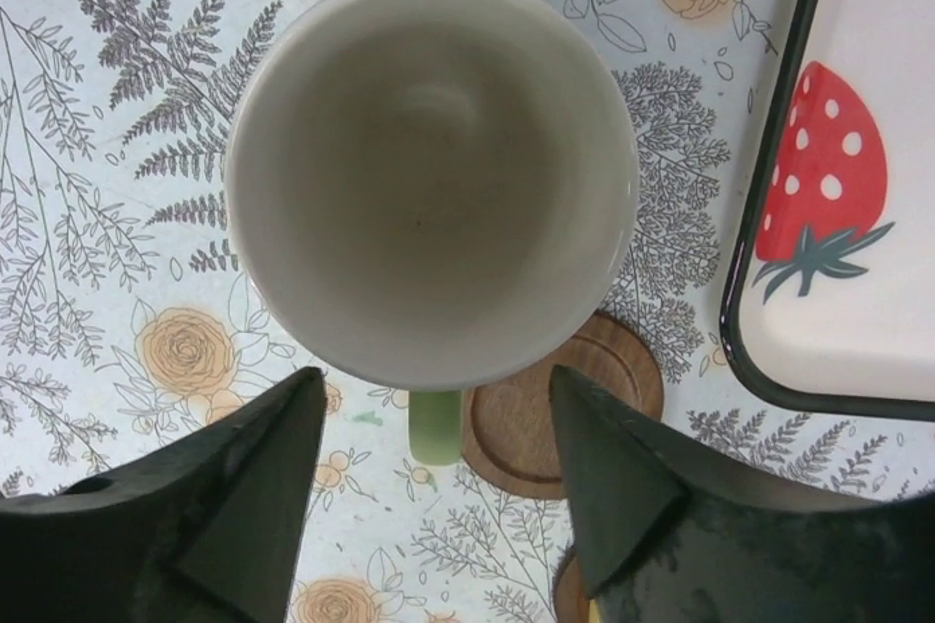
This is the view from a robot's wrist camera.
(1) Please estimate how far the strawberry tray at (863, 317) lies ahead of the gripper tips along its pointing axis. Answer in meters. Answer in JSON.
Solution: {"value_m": 0.065}
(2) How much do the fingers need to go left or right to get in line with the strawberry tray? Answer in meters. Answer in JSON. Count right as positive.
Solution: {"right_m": 0.173}
